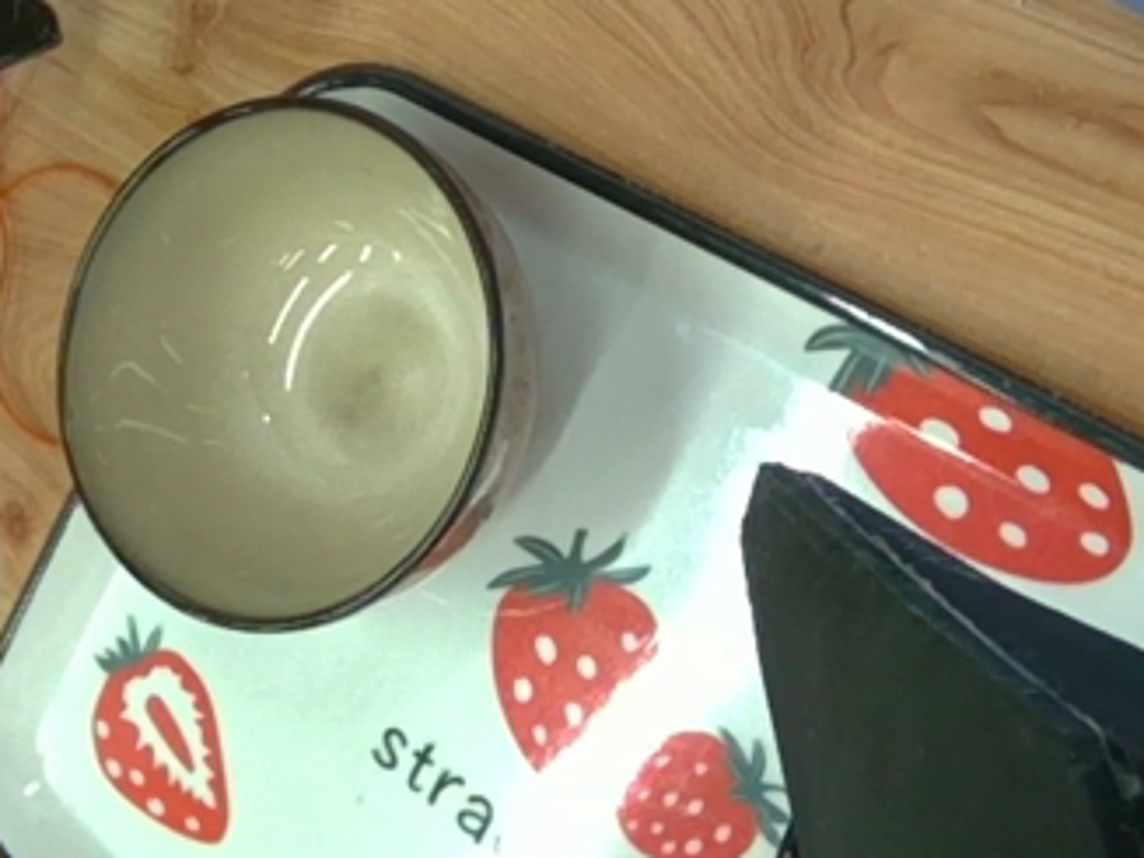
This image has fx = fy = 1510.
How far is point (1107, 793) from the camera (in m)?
0.074
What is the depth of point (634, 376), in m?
0.386
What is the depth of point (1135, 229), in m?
0.332
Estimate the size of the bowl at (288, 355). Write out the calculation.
Actual span ~ 12.7 cm
Edges: (295, 99), (295, 625)
Span in the image = 625 - 99 = 526 px
